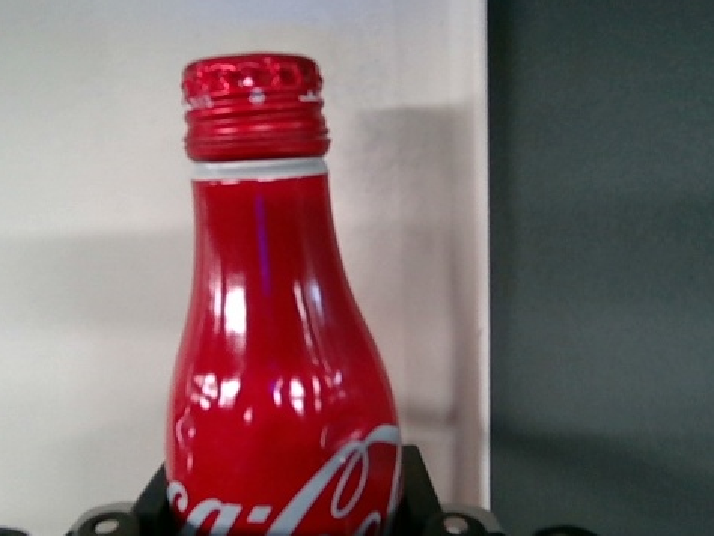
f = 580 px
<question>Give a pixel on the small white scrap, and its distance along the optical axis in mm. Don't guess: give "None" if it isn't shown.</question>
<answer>None</answer>
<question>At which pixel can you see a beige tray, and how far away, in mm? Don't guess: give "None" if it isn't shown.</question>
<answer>None</answer>
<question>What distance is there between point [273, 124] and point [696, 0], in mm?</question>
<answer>~130 millimetres</answer>
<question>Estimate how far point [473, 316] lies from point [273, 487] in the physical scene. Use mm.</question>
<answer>~97 millimetres</answer>
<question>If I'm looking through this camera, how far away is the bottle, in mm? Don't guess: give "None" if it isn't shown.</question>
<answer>~98 millimetres</answer>
